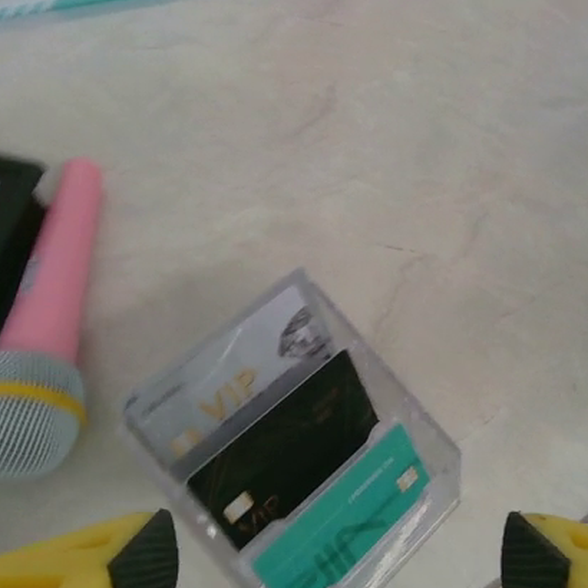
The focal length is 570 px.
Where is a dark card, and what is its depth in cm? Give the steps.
Location: (274, 465)
Edges: (213, 517), (364, 390)
Size in pixels = √((364 - 213)² + (517 - 390)²) = 197 px
Actual size ≈ 8.2 cm
Depth = focal length × actual size / size in pixels = 570 × 8.2 / 197 = 23.7 cm
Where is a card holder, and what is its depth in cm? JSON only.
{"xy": [311, 568], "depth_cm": 22.7}
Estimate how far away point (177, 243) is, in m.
0.324
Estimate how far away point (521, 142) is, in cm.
39.3
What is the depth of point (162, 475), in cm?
21.8
